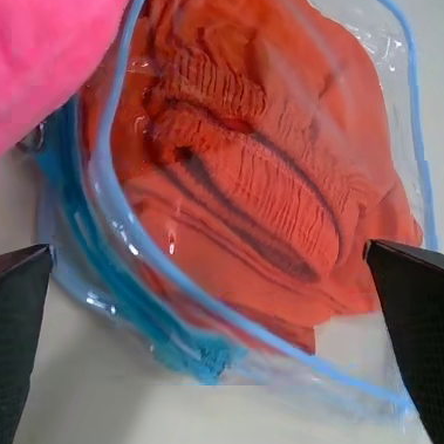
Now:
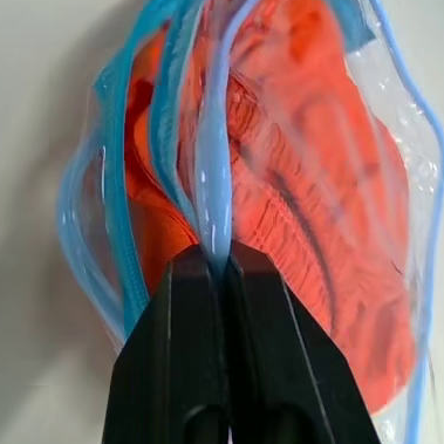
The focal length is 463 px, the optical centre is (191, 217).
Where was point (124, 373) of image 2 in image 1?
on the gripper
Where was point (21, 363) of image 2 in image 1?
out of view
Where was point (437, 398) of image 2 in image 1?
out of view
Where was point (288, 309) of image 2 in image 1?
on the gripper
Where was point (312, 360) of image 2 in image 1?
on the gripper
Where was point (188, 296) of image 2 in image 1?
on the gripper
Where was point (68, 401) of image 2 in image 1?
out of view
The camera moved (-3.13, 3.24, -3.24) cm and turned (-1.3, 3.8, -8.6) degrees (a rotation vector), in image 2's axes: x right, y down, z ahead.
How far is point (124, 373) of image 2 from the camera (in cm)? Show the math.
In image 1: it moves with the camera, so can't triangulate
Depth ≈ 6.3 cm
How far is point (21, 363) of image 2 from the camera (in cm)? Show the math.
In image 1: out of view, so can't triangulate
Depth ≈ 11.4 cm
